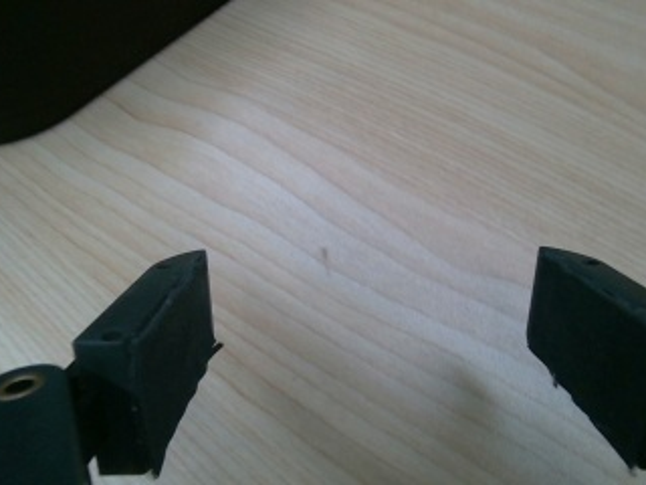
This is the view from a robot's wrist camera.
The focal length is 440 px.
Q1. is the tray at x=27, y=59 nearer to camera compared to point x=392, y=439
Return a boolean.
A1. False

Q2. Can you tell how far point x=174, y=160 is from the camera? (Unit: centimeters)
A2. 16.1 centimeters or so.

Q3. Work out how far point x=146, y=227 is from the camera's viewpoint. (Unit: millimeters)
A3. About 147 millimeters.

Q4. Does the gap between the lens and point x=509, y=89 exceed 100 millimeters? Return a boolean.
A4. True

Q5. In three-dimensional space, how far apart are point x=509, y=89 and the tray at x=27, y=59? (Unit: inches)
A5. Estimated: 7.0 inches.

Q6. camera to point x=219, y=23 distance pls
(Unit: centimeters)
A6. 20.2 centimeters from the camera.

